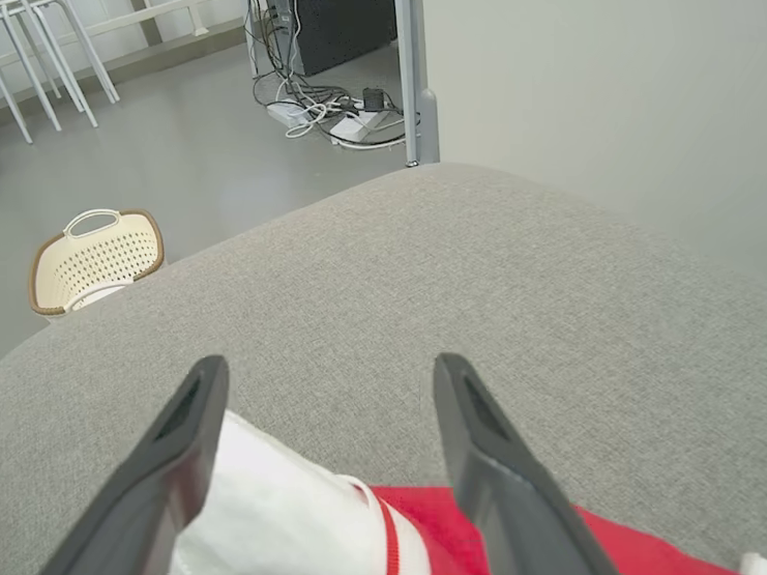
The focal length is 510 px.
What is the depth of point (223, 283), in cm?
38.6
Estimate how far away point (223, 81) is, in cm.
220.1
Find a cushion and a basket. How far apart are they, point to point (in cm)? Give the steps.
Cushion: pixel (538, 323), depth: about 28.1 cm
Basket: pixel (98, 257), depth: about 94.5 cm
Offset in the image plane: about 54.6 cm
Depth offset = 94.5 - 28.1 = 66.4 cm
Straight-line distance = sqrt(offset in the image plane^2 + depth offset^2) = sqrt(54.6^2 + 66.4^2) = 86.0 cm
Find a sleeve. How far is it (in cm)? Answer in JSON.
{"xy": [281, 533], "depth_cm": 14.9}
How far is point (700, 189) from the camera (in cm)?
59.0
